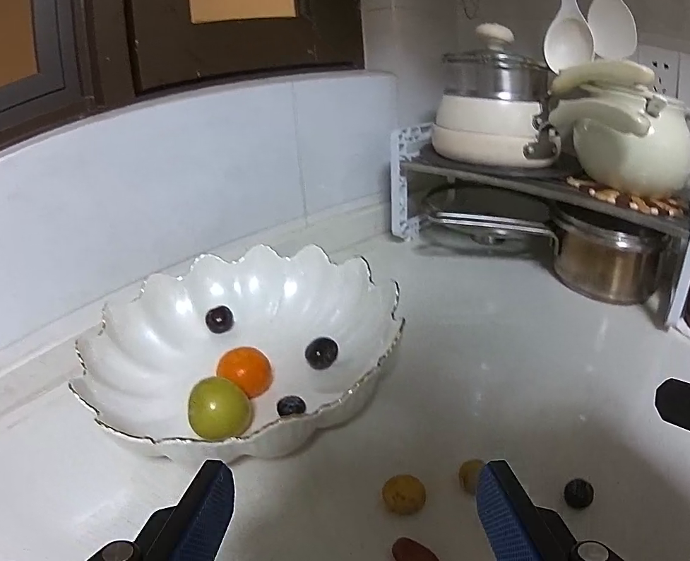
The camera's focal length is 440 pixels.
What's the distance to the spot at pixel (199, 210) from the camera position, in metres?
0.48m
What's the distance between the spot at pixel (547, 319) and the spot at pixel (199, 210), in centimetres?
41cm
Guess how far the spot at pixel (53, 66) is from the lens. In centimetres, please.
41cm
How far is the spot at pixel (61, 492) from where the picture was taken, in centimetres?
27cm
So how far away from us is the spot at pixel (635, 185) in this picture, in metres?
0.41m
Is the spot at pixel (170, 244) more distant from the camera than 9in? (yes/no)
yes
